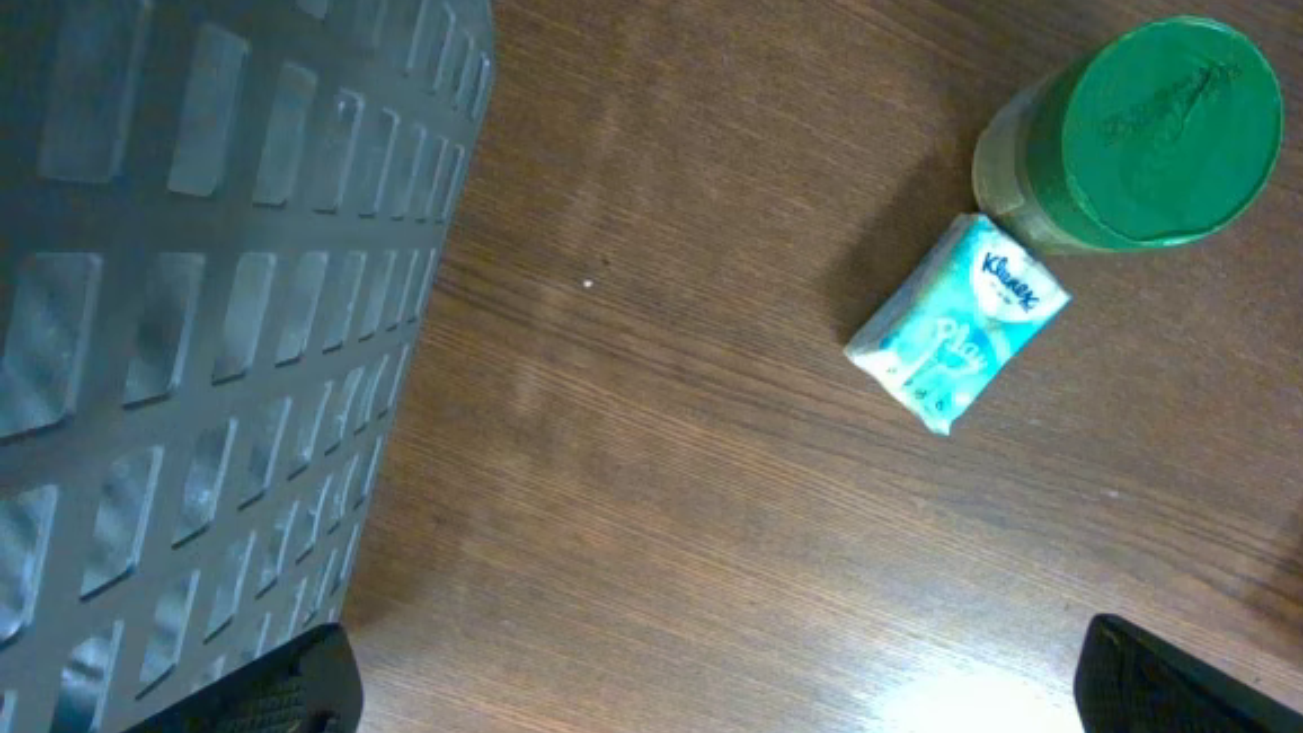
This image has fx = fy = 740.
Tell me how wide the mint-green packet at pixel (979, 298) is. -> ~5 centimetres
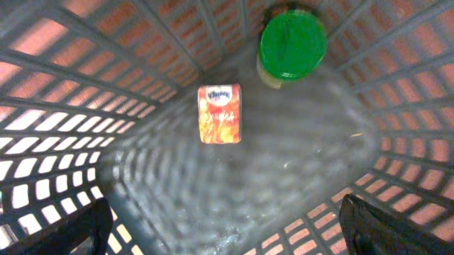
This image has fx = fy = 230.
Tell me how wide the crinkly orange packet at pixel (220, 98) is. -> ~6 centimetres
